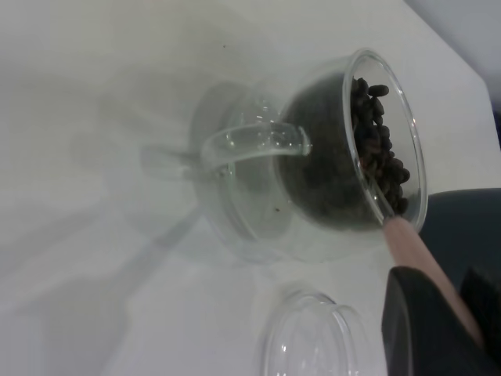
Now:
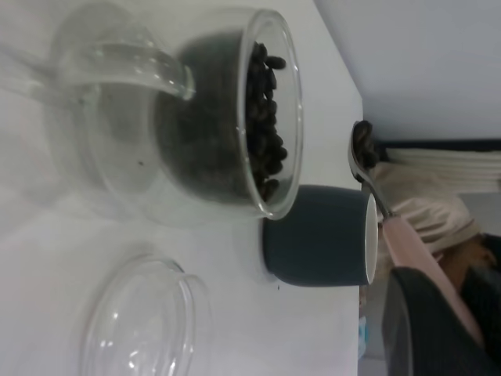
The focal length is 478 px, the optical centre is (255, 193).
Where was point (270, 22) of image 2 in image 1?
[365, 58]
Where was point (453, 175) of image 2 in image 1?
out of view
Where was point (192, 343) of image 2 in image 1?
[355, 368]
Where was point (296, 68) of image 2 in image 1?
[400, 91]
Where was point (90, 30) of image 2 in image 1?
[214, 111]
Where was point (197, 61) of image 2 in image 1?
[305, 112]
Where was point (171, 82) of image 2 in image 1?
[290, 144]
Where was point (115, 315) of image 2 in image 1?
[283, 349]
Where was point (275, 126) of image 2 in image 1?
[391, 150]
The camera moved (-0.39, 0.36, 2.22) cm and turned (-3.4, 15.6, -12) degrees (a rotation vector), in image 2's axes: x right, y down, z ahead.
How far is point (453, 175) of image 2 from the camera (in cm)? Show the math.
Match in image 1: out of view, so can't triangulate
Estimated depth ~ 135.8 cm
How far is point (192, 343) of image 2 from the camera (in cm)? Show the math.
Match in image 1: (355, 368)
Lens distortion: small
With the camera's turn undone = (355, 368) rotated by (3.4, -15.6, 12) degrees = (189, 338)
Shift in y = 338 - 343 = -5 px, too small to triangulate
Estimated depth ~ 30.3 cm
